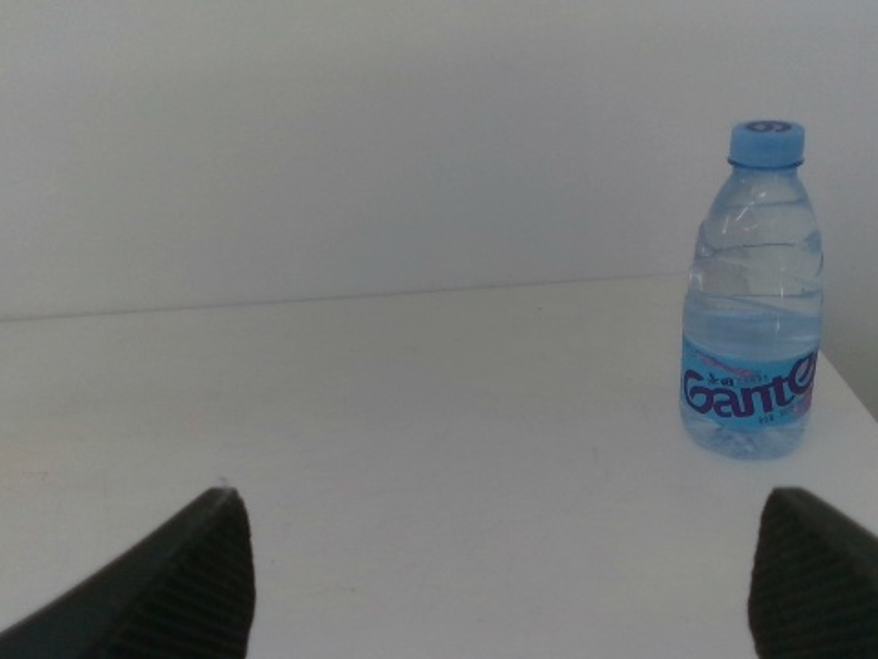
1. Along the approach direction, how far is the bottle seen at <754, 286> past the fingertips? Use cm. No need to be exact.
26
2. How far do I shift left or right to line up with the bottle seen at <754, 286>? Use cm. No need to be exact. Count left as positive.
-13
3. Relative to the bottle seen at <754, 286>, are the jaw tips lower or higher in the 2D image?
lower
